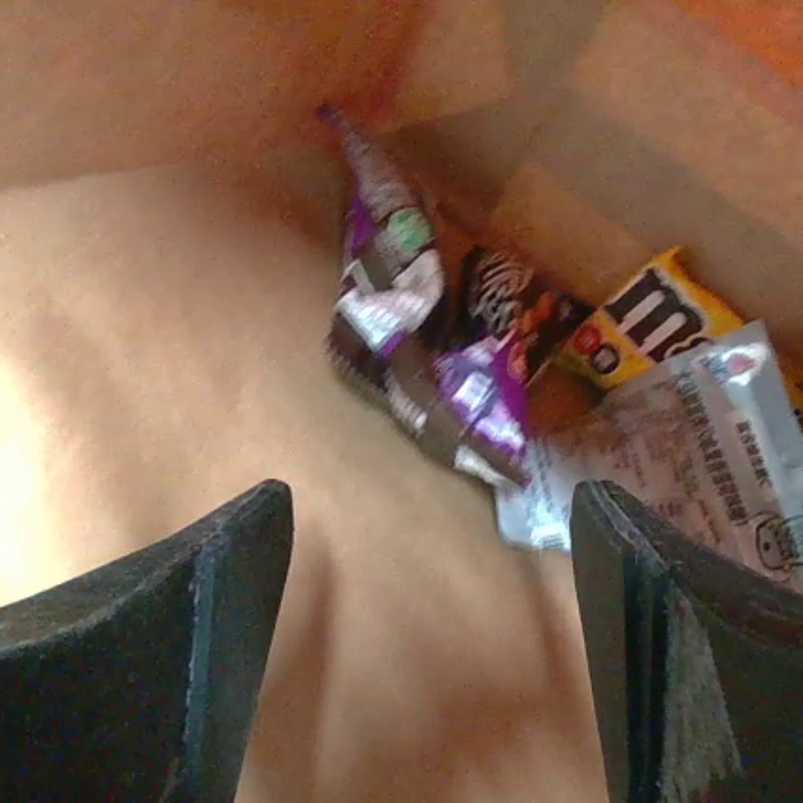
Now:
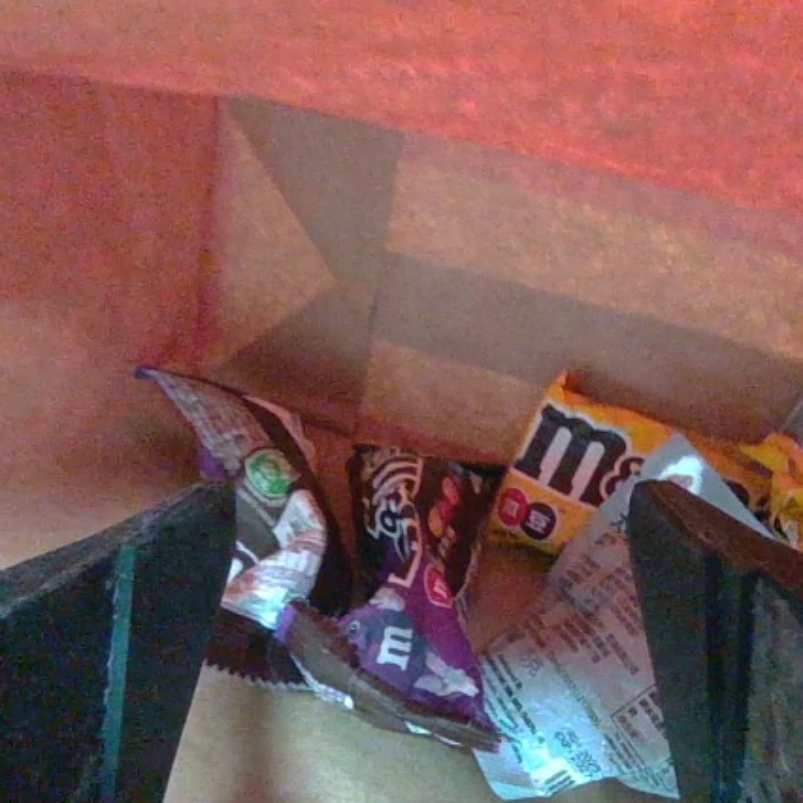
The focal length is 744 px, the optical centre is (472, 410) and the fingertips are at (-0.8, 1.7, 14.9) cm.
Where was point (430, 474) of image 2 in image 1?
[535, 284]
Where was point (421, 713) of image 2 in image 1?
[473, 446]
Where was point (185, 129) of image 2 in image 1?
out of view
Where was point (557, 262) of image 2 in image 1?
[712, 149]
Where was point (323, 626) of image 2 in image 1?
[420, 357]
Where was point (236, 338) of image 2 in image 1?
[408, 115]
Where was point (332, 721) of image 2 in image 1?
[392, 436]
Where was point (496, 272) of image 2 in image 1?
[655, 138]
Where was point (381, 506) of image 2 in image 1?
[489, 291]
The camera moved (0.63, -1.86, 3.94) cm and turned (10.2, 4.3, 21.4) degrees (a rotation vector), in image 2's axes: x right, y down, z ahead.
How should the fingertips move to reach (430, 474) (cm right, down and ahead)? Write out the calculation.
Same point in image 1: (535, 284)
Lens distortion: small
With the camera's turn undone = (535, 284) rotated by (-10.2, -4.3, -21.4) degrees = (454, 411)
Shift in y = 411 - 474 = -63 px
Pixels from centre = 411 - 410 = 1 px
Depth = (focal length * move down - pixels from centre * move ahead) / shift = (744 * (-1.86) - 1 * 3.94) / (-63) = (-1383.84 - 3.94) / (-63) = -1387.78 / (-63) = 22.0 cm
Right of the camera = (x - centre x) * depth / focal length = (430 - 472) * 22.0 / 744 = -1.2 cm
Down from the camera = (y - centre y) * depth / focal length = (474 - 410) * 22.0 / 744 = 1.9 cm
From the fingertips = (right, down, depth) - fingertips = (-1.2, 1.9, 22.0) - (-0.8, 1.7, 14.9) = (-0.4, 0.2, 7.1) cm
Between the fingers? no
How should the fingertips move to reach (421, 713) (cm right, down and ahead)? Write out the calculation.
Same point in image 1: (473, 446)
Lens distortion: small
With the camera's turn undone = (473, 446) rotated by (-10.2, -4.3, -21.4) degrees = (456, 586)
Shift in y = 586 - 713 = -127 px
Pixels from centre = 586 - 410 = 176 px
Depth = (focal length * move down - pixels from centre * move ahead) / shift = (744 * (-1.86) - 176 * 3.94) / (-127) = (-1383.84 - 693.44) / (-127) = -2077.28 / (-127) = 16.4 cm
Right of the camera = (x - centre x) * depth / focal length = (421 - 472) * 16.4 / 744 = -1.1 cm
Down from the camera = (y - centre y) * depth / focal length = (713 - 410) * 16.4 / 744 = 6.7 cm
From the fingertips = (right, down, depth) - fingertips = (-1.1, 6.7, 16.4) - (-0.8, 1.7, 14.9) = (-0.3, 5.0, 1.5) cm
Between the fingers? no
